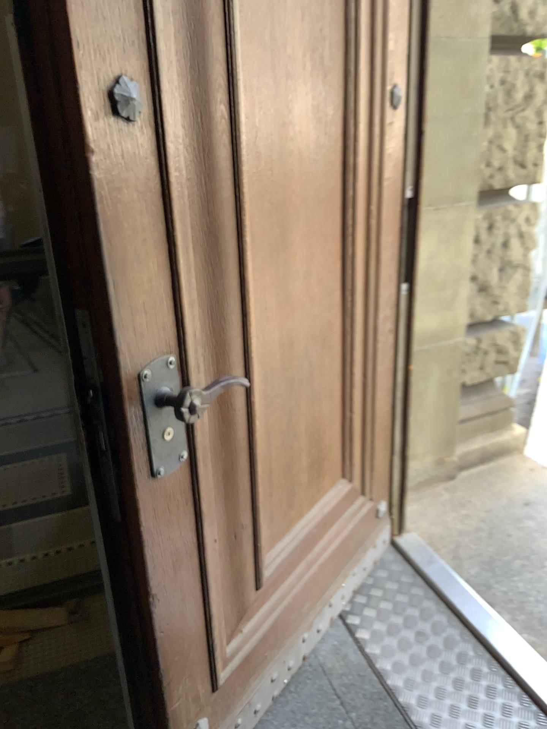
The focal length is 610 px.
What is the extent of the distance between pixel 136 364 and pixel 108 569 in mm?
406

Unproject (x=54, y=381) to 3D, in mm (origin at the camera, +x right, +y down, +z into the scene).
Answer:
(-1374, 120, 3832)

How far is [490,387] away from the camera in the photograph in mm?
2615

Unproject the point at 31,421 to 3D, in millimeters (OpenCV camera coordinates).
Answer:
(-1311, 319, 3314)

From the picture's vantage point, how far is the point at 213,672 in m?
1.32

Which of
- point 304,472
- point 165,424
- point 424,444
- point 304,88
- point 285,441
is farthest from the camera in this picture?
point 424,444

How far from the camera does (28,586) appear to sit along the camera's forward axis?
2115mm

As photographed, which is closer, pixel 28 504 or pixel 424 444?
pixel 424 444

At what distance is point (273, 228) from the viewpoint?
121 cm

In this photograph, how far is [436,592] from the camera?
1983mm

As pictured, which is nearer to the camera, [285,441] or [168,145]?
[168,145]

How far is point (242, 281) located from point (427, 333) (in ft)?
4.18

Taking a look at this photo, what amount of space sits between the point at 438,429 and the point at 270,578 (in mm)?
1237

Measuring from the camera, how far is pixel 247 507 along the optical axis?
1316mm

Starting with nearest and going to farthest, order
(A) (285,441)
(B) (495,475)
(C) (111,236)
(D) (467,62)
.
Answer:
1. (C) (111,236)
2. (A) (285,441)
3. (D) (467,62)
4. (B) (495,475)

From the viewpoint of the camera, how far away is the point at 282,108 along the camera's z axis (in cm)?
116

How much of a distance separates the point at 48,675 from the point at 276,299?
1.35 m

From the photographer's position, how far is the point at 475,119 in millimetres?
2061

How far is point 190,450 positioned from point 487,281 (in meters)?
1.68

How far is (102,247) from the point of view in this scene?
877 millimetres

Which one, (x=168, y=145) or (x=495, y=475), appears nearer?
(x=168, y=145)

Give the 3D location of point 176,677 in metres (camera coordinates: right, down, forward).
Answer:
(-0.19, 0.62, 1.21)

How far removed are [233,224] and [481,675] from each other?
142 cm
